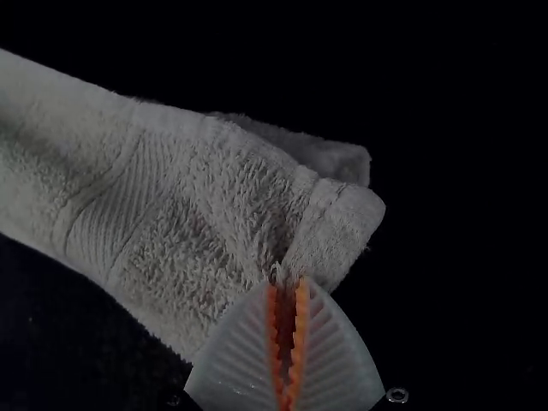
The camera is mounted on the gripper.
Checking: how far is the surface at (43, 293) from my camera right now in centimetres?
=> 23.2 cm.
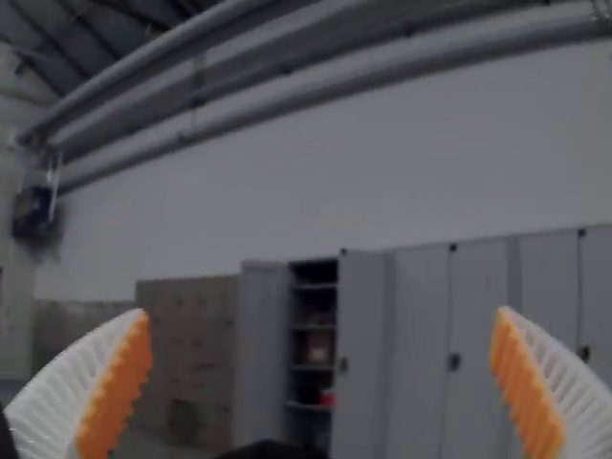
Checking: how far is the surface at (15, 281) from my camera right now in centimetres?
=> 651.4 cm.
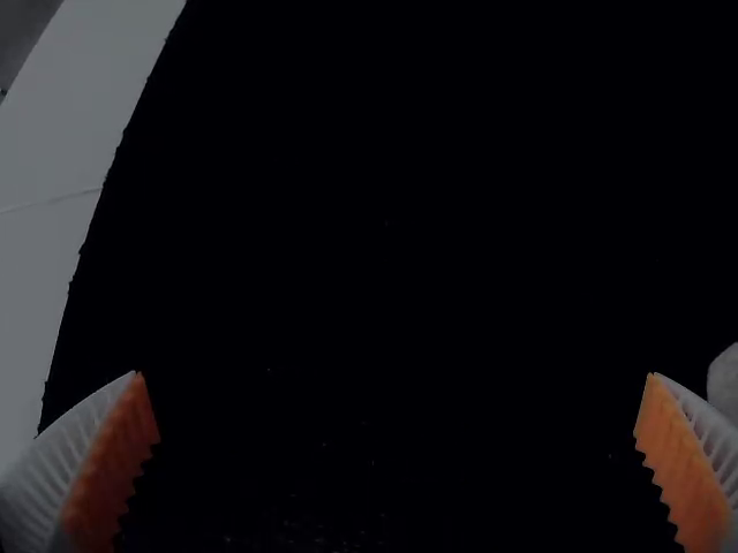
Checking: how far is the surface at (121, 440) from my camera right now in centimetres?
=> 10.3 cm.
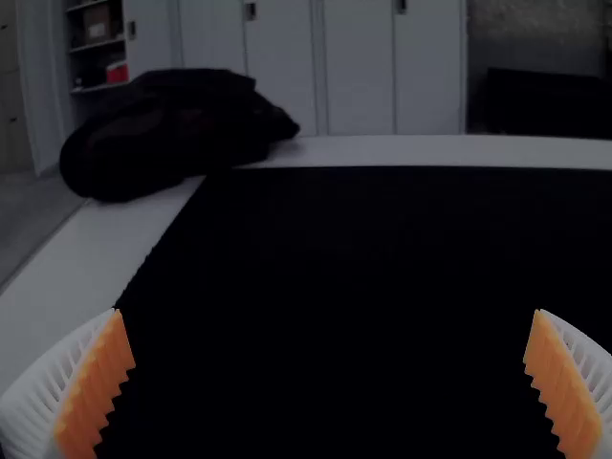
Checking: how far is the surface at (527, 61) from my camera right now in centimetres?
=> 353.9 cm.
